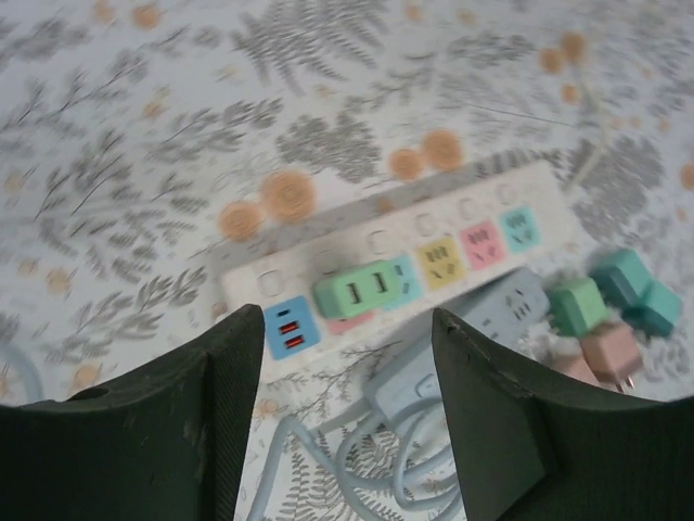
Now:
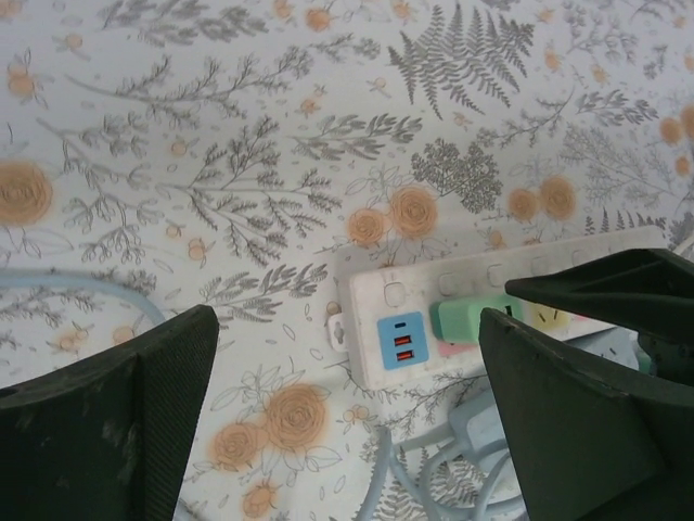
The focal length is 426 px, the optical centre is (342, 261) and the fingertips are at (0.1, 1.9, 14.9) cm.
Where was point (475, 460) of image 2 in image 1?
[392, 428]
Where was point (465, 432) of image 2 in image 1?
[376, 403]
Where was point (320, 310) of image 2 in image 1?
[205, 314]
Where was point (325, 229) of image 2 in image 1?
[196, 232]
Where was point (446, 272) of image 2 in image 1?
[324, 250]
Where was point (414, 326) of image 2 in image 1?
[299, 310]
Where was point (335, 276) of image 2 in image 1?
[215, 276]
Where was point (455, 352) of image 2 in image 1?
[348, 328]
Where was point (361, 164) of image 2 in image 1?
[223, 158]
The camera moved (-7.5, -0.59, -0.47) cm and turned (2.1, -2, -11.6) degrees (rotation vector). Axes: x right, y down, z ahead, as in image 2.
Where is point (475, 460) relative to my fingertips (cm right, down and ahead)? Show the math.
Match in image 1: (392, 428)
Lens distortion: small
Without the rotation = (392, 428) rotated by (-2.1, 2, 11.6) degrees = (371, 455)
Parallax in x = 371 − 475 = -104 px
Pixels from centre = 371 − 342 = 29 px
Depth = (focal length × move right − pixels from centre × move ahead) / parallax = (426 × (-7.5) − 29 × (-0.47)) / (-104) = (-3195 − (-13.63)) / (-104) = -3181.37 / (-104) = 30.6 cm
Right of the camera ≈ 9.7 cm
Down from the camera ≈ 14.5 cm
Offset = (right, down, depth) − fingertips = (9.7, 14.5, 30.6) − (0.1, 1.9, 14.9) = (9.6, 12.6, 15.7) cm
Between the fingers? no
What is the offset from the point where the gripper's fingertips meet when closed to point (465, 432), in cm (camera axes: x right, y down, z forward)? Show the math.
Match in image 1: (376, 403)
Lens distortion: small
Without the rotation = (376, 403) rotated by (-2.1, 2, 11.6) degrees = (360, 426)
Parallax in x = 360 − 465 = -105 px
Pixels from centre = 360 − 342 = 18 px
Depth = (focal length × move right − pixels from centre × move ahead) / parallax = (426 × (-7.5) − 18 × (-0.47)) / (-105) = (-3195 − (-8.46)) / (-105) = -3186.54 / (-105) = 30.3 cm
Right of the camera = (x − centre x) × depth / focal length = (465 − 342) × 30.3 / 426 = 8.7 cm
Down from the camera = (y − centre y) × depth / focal length = (432 − 261) × 30.3 / 426 = 12.2 cm
Offset = (right, down, depth) − fingertips = (8.7, 12.2, 30.3) − (0.1, 1.9, 14.9) = (8.6, 10.3, 15.4) cm
Between the fingers? no
